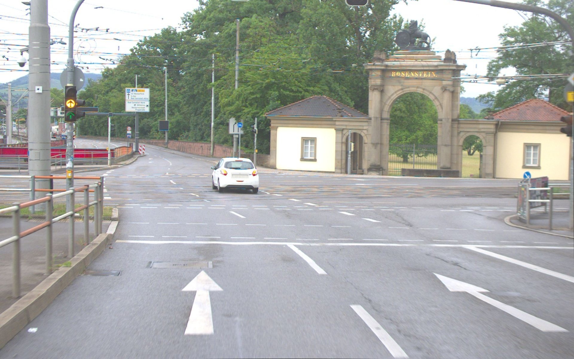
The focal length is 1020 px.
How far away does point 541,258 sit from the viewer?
1811 centimetres

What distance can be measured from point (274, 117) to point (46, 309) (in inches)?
2653

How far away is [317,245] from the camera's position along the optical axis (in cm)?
1984

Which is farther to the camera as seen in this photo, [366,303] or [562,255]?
[562,255]

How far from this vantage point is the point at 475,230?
26.3 meters

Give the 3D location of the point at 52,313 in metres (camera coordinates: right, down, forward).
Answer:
(-2.37, 1.40, 10.46)

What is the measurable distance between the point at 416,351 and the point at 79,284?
210 inches

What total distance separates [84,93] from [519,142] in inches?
2100

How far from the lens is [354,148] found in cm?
7453

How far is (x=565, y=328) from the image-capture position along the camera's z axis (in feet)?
33.3

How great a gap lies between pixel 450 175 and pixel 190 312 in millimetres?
55002

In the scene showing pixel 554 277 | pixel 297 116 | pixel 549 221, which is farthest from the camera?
pixel 297 116

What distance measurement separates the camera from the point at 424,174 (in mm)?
63707

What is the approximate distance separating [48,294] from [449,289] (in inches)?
202

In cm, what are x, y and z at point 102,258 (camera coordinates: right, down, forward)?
(-271, 122, 1519)

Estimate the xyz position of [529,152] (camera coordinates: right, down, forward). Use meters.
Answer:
(17.19, -1.61, 72.16)

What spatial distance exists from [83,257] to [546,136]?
200 feet

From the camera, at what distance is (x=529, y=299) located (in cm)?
1243

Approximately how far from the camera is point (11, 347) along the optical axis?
27.8 ft

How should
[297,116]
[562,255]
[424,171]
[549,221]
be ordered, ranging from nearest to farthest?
1. [562,255]
2. [549,221]
3. [424,171]
4. [297,116]

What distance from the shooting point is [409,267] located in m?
16.0

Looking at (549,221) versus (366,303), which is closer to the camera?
(366,303)

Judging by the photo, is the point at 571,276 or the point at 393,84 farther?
the point at 393,84
